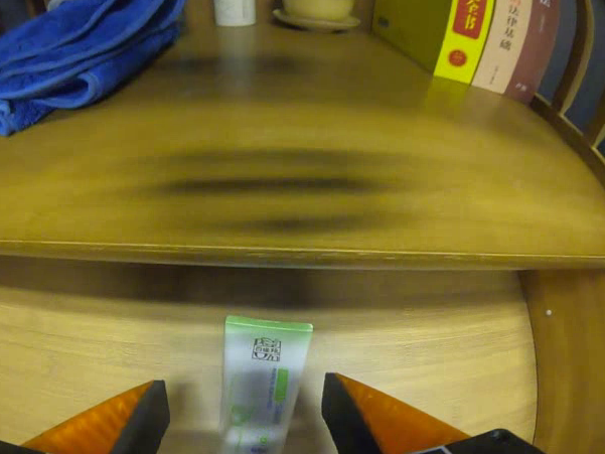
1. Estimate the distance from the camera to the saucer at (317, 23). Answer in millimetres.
276
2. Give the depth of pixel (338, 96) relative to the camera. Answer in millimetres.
181
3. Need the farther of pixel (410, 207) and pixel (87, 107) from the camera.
pixel (87, 107)
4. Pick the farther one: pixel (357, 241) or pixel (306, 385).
pixel (306, 385)
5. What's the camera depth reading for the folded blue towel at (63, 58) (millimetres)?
130
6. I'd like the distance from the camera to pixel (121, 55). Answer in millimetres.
156
